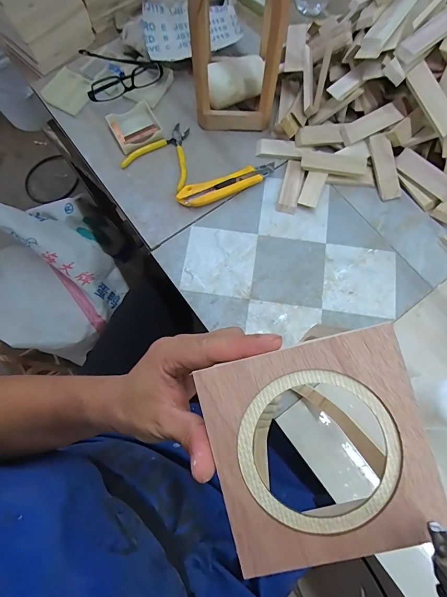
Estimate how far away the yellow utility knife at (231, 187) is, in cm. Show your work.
Edge pixels: (176, 199), (275, 169)
Actual size parallel to the image plane ~ 16.4 cm
Size in pixels = sqrt((275 - 176)**2 + (199 - 169)**2) = 103 px
Focal length ~ 330 px
Distance from the camera = focal length * actual size / size in pixels = 330 * 16.4 / 103 = 52.5 cm
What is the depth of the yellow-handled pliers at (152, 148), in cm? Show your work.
Edge pixels: (177, 123), (177, 193)
Actual size parallel to the image plane ~ 11.4 cm
Size in pixels = 193 - 123 = 70 px
Distance from the camera = focal length * actual size / size in pixels = 330 * 11.4 / 70 = 53.7 cm
